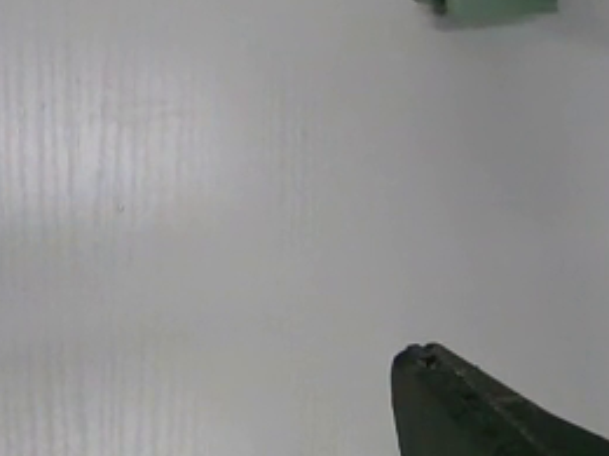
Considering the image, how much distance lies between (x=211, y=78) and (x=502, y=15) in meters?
0.146

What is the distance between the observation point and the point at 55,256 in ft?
0.909

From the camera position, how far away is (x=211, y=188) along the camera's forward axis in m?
0.316

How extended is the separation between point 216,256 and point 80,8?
95 mm

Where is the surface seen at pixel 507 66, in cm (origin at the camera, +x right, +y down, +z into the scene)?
(8.8, -7.1, 41.9)

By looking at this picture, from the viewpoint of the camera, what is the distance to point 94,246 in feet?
0.940

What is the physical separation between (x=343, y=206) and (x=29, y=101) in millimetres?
133

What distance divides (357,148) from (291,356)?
0.278 ft

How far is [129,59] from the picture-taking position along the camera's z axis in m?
0.294

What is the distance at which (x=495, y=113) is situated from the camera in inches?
16.34

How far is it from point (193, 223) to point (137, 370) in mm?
53

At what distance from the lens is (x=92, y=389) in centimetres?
28.6

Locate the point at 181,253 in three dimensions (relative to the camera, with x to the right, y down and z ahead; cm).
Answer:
(-4.2, 0.9, 30.8)

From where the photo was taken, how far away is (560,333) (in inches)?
17.66

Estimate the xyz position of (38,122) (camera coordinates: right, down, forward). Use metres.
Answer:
(-0.081, -0.032, 0.273)

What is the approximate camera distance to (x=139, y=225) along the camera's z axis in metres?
0.297

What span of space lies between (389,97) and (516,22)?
0.089 meters

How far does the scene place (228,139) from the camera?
0.320 meters
